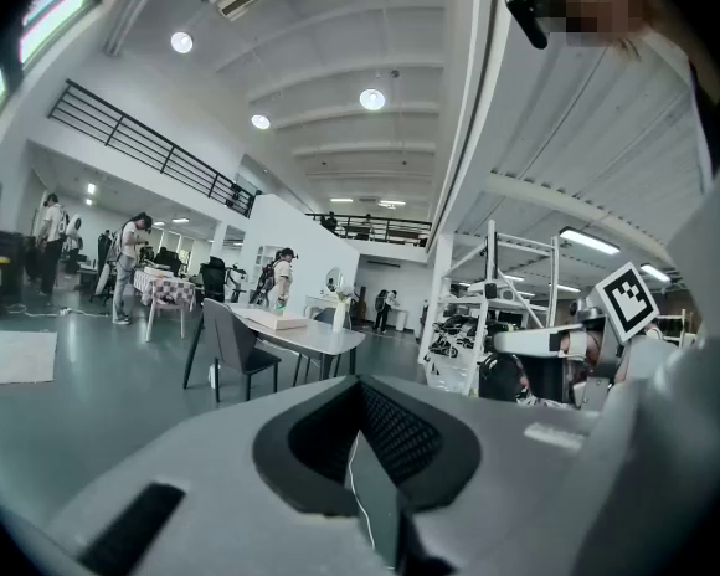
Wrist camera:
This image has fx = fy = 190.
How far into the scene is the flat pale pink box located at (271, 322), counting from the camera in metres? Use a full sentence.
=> Along the camera's viewing axis, the flat pale pink box located at (271, 322) is 1.00 metres out.
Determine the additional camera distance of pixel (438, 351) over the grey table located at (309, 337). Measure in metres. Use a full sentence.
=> Seen from the camera, pixel (438, 351) lies further off than the grey table located at (309, 337) by about 1.69 metres.
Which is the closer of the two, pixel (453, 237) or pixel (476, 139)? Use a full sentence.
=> Weighing pixel (453, 237) against pixel (476, 139) for camera distance, the nearer is pixel (476, 139).
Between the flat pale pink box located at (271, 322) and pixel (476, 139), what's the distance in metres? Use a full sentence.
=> distance from the flat pale pink box located at (271, 322) to pixel (476, 139) is roughly 2.07 metres
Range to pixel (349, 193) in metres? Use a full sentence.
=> Relative to the camera, pixel (349, 193) sits at a depth of 8.65 metres.
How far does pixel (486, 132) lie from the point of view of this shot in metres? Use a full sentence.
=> In this image, the depth of pixel (486, 132) is roughly 1.02 metres.
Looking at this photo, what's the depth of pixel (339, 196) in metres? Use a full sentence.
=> The distance between the lens and pixel (339, 196) is 8.99 metres.
